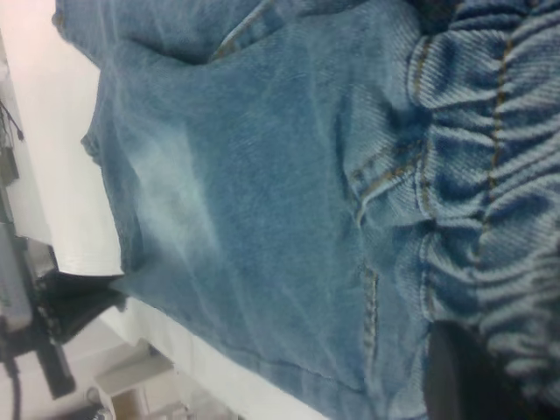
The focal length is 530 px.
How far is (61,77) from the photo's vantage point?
585 mm

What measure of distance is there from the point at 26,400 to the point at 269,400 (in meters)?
2.99

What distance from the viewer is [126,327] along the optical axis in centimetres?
60.5

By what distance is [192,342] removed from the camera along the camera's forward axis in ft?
1.41

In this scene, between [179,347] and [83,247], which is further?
[83,247]

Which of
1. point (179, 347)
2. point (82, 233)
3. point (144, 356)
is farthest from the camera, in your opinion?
point (144, 356)

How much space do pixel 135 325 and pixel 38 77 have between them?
13.72 inches

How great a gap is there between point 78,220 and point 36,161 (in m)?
0.21

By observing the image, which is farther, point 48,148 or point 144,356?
point 144,356

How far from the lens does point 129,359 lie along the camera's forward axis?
320.9 cm

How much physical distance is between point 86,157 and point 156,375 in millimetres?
2747

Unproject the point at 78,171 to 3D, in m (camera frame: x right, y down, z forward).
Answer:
(-0.228, -0.051, 0.619)

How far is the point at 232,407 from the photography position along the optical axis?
39.3cm

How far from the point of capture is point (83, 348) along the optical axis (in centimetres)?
299.7

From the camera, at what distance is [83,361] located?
3018mm

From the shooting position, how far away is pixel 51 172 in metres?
0.75

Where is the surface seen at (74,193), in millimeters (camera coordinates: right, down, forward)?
(-250, -26, 668)

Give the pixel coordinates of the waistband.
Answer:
[491, 175]
